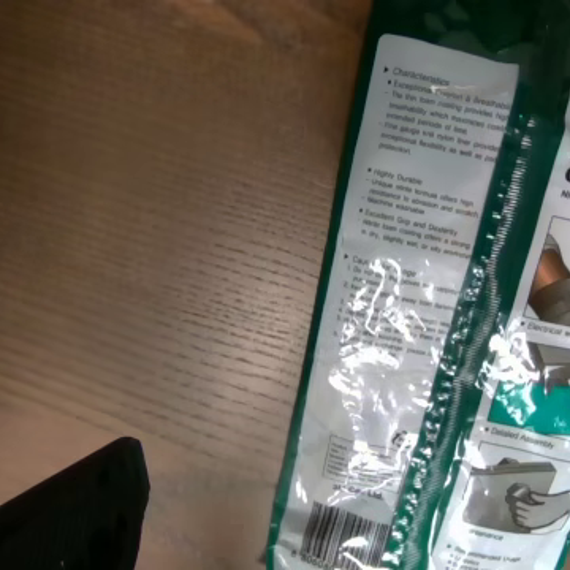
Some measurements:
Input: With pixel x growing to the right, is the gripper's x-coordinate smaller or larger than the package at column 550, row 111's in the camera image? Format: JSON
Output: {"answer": "smaller"}
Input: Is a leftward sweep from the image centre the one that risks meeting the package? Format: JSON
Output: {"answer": "no"}
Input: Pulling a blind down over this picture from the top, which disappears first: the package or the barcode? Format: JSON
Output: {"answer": "the package"}
